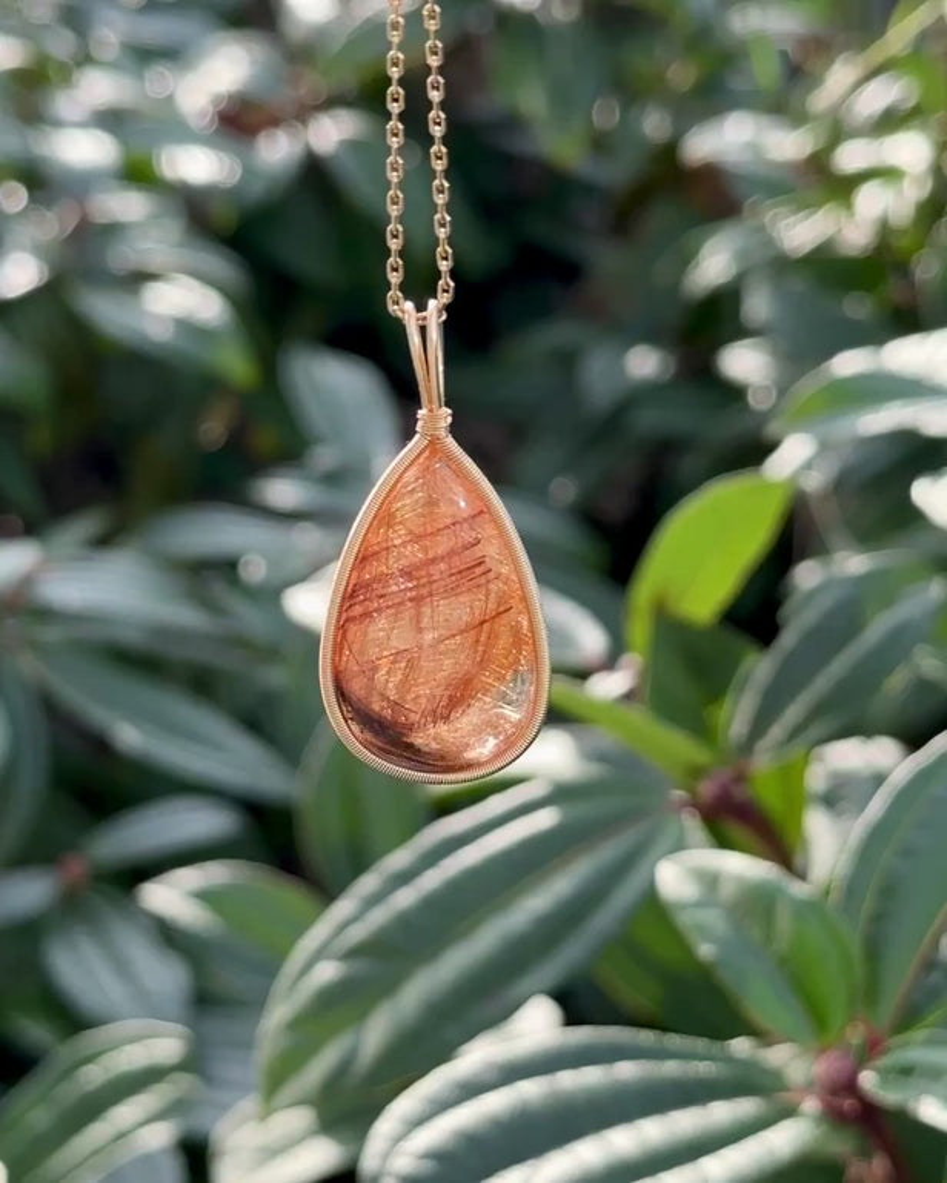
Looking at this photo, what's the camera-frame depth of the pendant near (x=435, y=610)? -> About 17.6 cm.
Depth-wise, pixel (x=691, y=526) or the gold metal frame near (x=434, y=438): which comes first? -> The gold metal frame near (x=434, y=438).
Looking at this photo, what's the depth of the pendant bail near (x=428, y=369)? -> About 17.0 cm.
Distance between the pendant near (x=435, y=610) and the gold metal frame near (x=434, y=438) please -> About 1.3 cm.
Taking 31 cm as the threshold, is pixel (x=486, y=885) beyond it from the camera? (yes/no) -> No.
